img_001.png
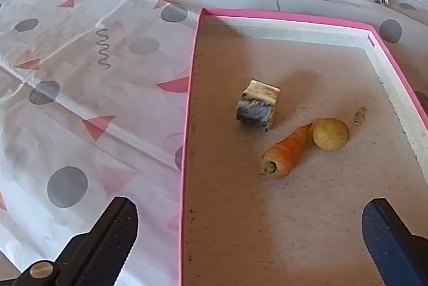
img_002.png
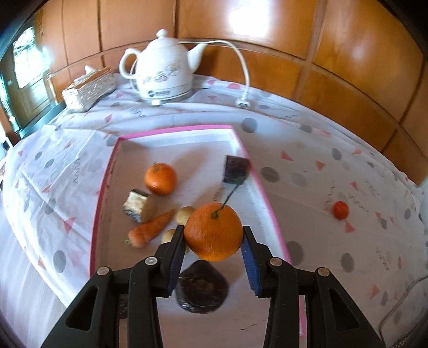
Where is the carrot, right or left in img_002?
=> left
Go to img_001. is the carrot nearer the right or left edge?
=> right
